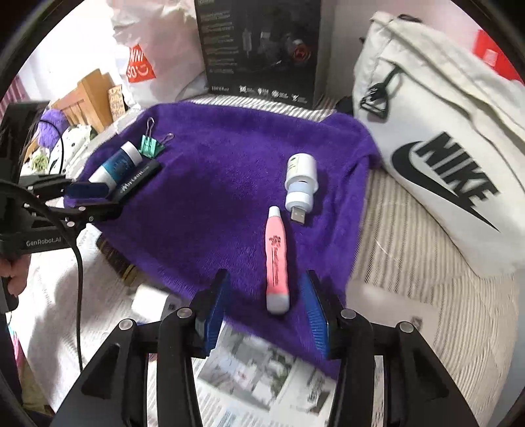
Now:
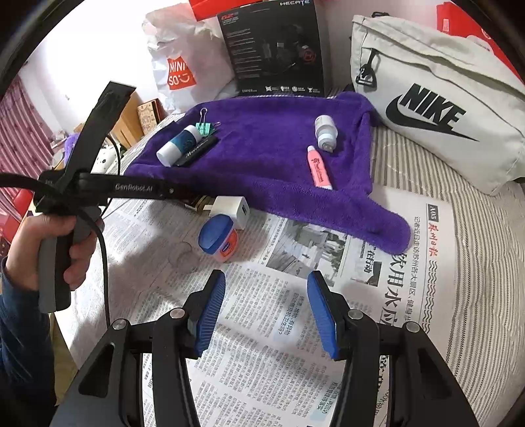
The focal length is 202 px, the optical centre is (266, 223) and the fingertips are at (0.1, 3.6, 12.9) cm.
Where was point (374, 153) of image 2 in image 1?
[364, 219]
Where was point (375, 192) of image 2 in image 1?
[352, 296]
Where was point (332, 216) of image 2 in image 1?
[278, 340]
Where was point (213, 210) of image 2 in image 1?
[134, 306]
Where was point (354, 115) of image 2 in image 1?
[348, 156]
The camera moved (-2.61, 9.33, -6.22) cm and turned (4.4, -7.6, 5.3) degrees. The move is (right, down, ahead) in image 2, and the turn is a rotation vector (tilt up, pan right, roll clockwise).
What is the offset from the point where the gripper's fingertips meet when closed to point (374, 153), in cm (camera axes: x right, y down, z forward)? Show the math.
In image 1: (364, 219)
Lens distortion: too large to triangulate
Depth by eye ≈ 23.1 cm
Right of the camera ≈ 14.5 cm
Down from the camera ≈ -9.3 cm
From the fingertips = (right, down, depth) - fingertips = (14.5, -9.3, 23.1) - (0.1, 3.6, 12.9) = (14.4, -12.9, 10.2) cm
Is that point where the fingertips would close? no
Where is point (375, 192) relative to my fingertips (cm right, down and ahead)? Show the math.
In image 1: (352, 296)
Lens distortion: too large to triangulate
Depth by eye ≈ 19.1 cm
Right of the camera ≈ 11.6 cm
Down from the camera ≈ -3.3 cm
From the fingertips = (right, down, depth) - fingertips = (11.6, -3.3, 19.1) - (0.1, 3.6, 12.9) = (11.5, -6.9, 6.2) cm
Is that point where the fingertips would close? no
